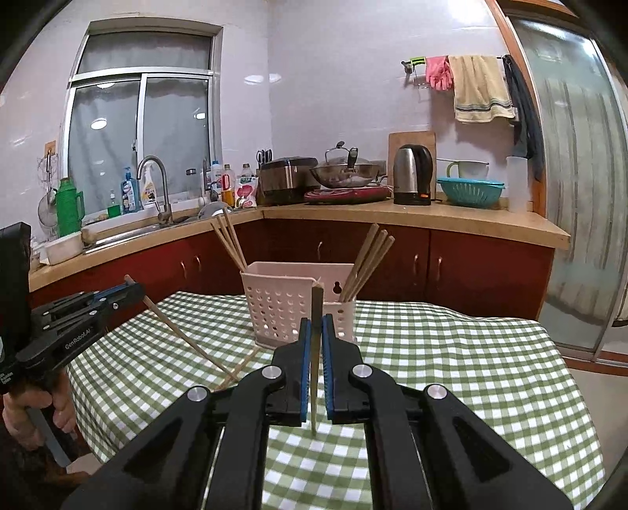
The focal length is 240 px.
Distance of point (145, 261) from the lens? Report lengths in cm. About 68.3 centimeters.
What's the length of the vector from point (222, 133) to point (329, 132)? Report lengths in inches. I get 28.1 inches.
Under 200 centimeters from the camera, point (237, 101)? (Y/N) Y
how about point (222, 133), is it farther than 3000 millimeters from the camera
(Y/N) N
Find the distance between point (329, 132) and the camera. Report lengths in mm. 1338 millimeters.
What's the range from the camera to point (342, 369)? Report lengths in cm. About 7.3 centimeters from the camera.
